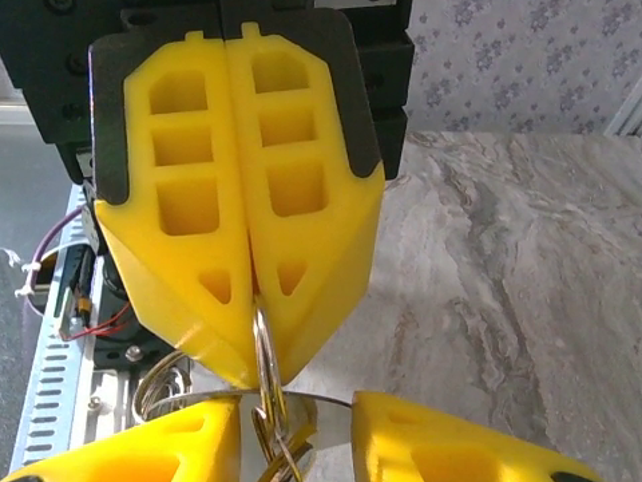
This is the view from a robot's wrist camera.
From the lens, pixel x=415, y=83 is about 30.3 inches away.
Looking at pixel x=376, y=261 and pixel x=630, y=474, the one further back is pixel x=376, y=261.
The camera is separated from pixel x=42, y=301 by 18.6 inches.
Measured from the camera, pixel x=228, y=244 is 3.4 inches away.
